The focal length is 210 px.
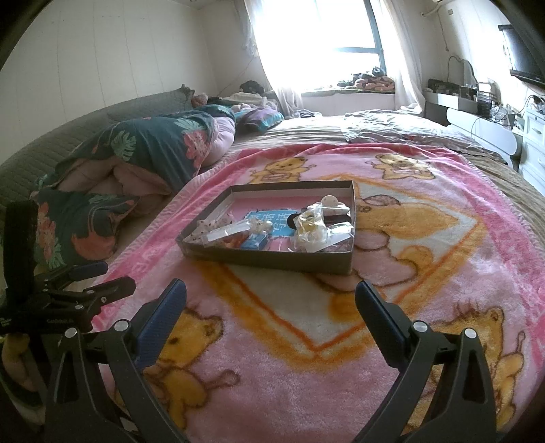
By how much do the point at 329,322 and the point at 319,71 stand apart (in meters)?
3.173

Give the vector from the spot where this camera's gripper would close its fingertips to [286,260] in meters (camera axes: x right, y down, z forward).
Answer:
(0.021, 0.014, 0.153)

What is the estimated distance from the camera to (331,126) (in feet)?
3.737

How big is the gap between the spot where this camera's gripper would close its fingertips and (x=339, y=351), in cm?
12.6

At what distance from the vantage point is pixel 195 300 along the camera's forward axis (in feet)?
0.903

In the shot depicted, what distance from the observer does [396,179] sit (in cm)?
45.3

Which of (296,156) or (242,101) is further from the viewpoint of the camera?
(242,101)

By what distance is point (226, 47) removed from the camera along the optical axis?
2159mm

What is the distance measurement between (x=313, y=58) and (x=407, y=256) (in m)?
3.125

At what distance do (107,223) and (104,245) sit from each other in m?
0.065

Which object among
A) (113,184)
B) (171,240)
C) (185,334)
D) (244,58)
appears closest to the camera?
(185,334)

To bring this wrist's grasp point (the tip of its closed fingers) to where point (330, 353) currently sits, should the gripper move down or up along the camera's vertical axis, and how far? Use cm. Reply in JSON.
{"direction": "down", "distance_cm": 9.5}

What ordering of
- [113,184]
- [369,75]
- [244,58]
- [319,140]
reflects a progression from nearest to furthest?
[113,184], [319,140], [369,75], [244,58]

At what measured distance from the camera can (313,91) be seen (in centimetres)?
237.7

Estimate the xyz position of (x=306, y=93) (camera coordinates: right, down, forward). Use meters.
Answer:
(0.488, -1.767, 2.415)

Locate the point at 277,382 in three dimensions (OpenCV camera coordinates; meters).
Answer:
(0.007, 0.154, 0.161)

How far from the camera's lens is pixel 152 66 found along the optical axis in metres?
1.448

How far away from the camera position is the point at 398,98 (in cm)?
200.5

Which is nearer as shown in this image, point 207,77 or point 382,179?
point 382,179

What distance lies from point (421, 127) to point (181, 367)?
1.414 meters

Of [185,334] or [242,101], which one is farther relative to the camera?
[242,101]

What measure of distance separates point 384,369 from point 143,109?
2012 mm

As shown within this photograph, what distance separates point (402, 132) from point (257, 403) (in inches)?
44.04

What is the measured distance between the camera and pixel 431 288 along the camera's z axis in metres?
0.203

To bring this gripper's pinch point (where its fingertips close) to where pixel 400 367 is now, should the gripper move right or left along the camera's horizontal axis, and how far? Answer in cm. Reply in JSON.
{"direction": "right", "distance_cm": 5.0}

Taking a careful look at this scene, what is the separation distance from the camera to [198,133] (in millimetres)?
657

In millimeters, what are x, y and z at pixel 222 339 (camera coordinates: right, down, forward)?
(-56, 135, 212)
